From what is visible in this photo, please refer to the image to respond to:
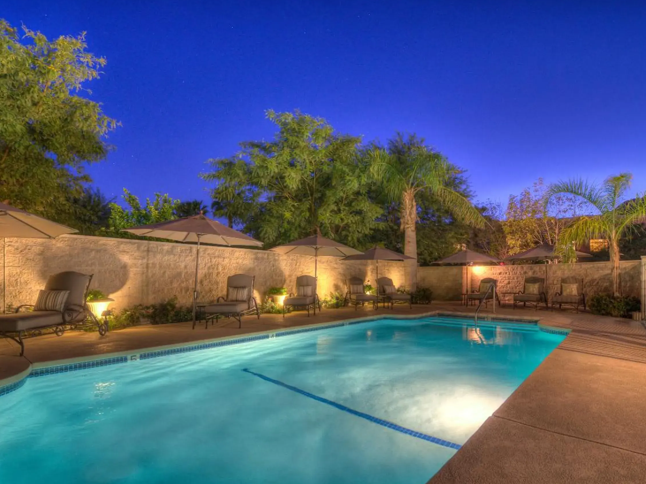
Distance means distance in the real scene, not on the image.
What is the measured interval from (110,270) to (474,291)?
480 inches

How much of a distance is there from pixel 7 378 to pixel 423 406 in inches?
172

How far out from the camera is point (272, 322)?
29.0 ft

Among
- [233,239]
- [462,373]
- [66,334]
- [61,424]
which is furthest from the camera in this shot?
[233,239]

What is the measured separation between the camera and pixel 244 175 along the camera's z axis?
1446cm

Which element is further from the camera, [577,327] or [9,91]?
[9,91]

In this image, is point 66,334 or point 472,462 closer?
point 472,462

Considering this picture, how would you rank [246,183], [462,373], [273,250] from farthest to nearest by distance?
[246,183], [273,250], [462,373]

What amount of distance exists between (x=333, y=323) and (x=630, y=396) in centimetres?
635

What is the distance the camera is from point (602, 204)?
9951 millimetres

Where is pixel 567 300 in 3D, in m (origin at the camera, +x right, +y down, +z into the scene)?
(7.21, 1.71, 11.28)

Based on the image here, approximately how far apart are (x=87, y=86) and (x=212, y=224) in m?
7.36

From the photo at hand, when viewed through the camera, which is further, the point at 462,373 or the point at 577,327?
the point at 577,327

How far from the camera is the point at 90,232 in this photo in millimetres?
13485

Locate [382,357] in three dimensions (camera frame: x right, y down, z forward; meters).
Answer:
(1.04, 2.00, 6.77)

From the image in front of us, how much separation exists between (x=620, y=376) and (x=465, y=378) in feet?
6.81

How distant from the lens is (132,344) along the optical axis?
5899mm

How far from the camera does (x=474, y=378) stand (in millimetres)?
5589

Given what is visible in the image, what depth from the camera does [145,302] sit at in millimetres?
8877

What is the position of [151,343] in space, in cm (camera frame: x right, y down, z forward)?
(-261, 155, 603)

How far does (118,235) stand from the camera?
462 inches

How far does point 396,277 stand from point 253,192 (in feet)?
21.4

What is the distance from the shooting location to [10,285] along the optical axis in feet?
22.9
